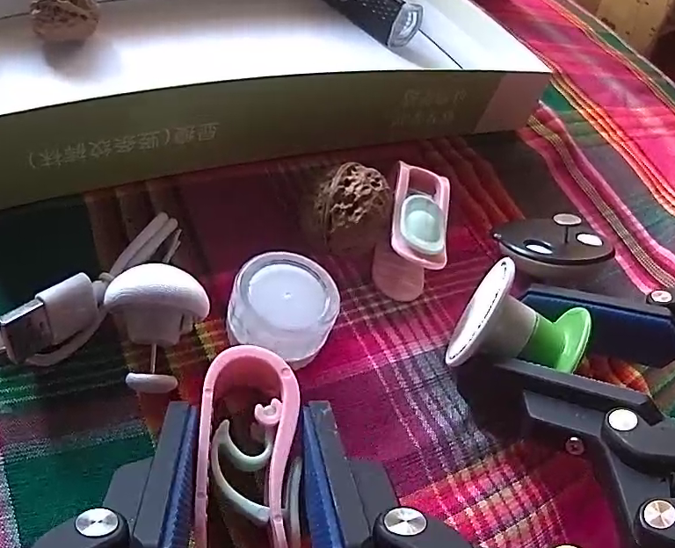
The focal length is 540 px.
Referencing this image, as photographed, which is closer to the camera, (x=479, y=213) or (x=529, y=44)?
(x=479, y=213)

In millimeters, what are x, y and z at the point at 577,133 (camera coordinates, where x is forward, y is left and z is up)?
(272, -135, 76)

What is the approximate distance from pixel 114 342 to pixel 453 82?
15.3 cm

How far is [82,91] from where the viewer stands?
187mm

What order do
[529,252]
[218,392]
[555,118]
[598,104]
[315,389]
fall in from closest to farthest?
[218,392]
[315,389]
[529,252]
[555,118]
[598,104]

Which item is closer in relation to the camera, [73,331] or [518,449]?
[73,331]

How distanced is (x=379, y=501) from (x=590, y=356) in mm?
120

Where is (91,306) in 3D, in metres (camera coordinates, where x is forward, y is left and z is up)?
(0.124, 0.061, -0.008)

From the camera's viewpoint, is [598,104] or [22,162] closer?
[22,162]

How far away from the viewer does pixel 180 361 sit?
0.439ft

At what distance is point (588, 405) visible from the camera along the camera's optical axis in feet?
0.393

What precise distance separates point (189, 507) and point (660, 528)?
91mm

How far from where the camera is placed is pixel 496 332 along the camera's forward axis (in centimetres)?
13.5

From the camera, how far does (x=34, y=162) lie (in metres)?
0.138

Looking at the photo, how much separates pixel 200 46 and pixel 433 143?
11.3 cm

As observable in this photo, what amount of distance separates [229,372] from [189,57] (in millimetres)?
159

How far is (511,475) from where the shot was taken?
0.457ft

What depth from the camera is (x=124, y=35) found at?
0.721ft

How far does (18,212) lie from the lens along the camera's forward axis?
148mm

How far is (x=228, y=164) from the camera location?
17.9 cm

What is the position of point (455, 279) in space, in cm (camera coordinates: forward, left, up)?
(17.8, -4.0, -0.2)

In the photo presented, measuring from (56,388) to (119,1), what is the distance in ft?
0.701

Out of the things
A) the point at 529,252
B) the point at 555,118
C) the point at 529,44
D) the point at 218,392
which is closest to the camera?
the point at 218,392
